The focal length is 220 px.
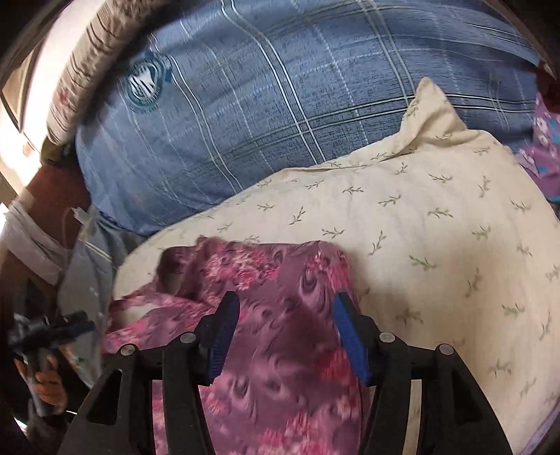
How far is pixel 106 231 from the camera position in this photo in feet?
1.674

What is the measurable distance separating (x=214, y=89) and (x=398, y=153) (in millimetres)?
289

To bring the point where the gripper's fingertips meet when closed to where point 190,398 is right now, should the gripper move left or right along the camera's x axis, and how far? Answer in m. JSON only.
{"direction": "left", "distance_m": 0.029}

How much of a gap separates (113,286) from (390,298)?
25.15 inches

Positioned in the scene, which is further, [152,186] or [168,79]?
[152,186]

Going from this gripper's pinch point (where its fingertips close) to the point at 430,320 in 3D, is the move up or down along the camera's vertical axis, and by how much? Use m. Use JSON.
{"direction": "down", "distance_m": 0.026}

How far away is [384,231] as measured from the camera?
191mm

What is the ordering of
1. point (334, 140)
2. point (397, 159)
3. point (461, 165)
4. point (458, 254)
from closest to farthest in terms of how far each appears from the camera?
point (458, 254), point (461, 165), point (397, 159), point (334, 140)

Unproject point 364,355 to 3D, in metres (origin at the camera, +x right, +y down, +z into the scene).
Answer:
(0.031, 0.044, 0.069)

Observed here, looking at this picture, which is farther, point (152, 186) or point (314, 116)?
point (152, 186)

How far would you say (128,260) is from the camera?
1.471 ft

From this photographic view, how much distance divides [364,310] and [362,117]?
236mm

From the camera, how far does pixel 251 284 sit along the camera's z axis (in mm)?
220

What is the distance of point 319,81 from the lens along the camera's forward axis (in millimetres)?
227

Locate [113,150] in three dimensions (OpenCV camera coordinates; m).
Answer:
(-0.429, -0.227, 0.382)

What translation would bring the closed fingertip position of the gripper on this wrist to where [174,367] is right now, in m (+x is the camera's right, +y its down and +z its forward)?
(-0.039, 0.008, -0.071)

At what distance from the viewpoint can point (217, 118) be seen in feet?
0.978

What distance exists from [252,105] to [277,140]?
6.9 centimetres

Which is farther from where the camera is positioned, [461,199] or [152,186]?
[152,186]

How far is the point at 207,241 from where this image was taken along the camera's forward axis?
0.903 feet

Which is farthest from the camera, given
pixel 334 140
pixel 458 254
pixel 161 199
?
pixel 161 199

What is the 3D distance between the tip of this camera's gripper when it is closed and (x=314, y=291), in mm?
39

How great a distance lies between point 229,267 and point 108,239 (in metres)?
0.545

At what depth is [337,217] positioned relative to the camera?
0.230 m

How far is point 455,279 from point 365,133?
216 mm

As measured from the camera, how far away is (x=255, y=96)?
0.265 m

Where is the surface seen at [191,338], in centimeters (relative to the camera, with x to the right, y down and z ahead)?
(-3.6, 3.9, 7.3)
